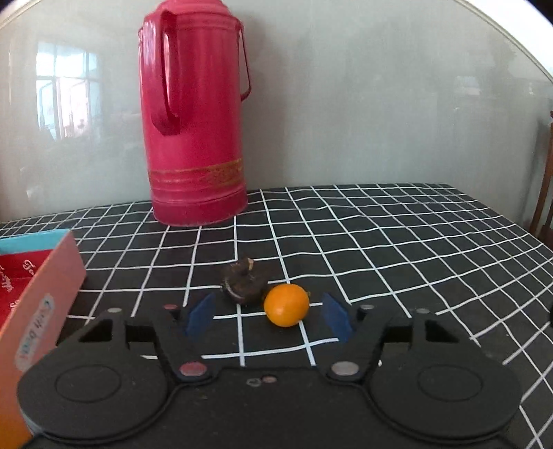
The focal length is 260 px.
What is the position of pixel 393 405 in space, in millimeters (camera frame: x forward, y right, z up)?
(43, 27, -38)

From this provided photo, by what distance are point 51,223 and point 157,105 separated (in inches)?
12.86

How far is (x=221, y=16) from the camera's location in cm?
22.3

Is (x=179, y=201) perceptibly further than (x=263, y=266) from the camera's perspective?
Yes

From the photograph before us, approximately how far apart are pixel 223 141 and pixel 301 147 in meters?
0.190

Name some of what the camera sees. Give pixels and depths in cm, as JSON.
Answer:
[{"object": "small orange fruit", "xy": [286, 310], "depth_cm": 16.7}, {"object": "tall red thermos", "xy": [195, 114], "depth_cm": 26.9}, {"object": "dark brown shrivelled fruit", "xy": [244, 282], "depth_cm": 19.8}, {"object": "black checked tablecloth", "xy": [397, 249], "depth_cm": 27.2}]

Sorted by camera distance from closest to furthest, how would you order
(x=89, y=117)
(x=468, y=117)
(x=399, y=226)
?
1. (x=399, y=226)
2. (x=89, y=117)
3. (x=468, y=117)

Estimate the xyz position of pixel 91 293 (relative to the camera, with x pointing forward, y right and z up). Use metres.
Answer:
(0.205, -0.177, -0.058)

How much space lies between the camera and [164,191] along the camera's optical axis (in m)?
0.314

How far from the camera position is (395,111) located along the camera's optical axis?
437 mm

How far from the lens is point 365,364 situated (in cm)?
6.0

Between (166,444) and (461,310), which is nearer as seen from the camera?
(166,444)

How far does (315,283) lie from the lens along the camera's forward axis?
227 millimetres

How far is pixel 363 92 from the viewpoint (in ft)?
1.358

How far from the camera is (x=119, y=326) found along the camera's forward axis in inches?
2.95

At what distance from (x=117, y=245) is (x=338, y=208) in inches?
12.20

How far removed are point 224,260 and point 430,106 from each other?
0.537 metres

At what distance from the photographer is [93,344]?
6.0cm
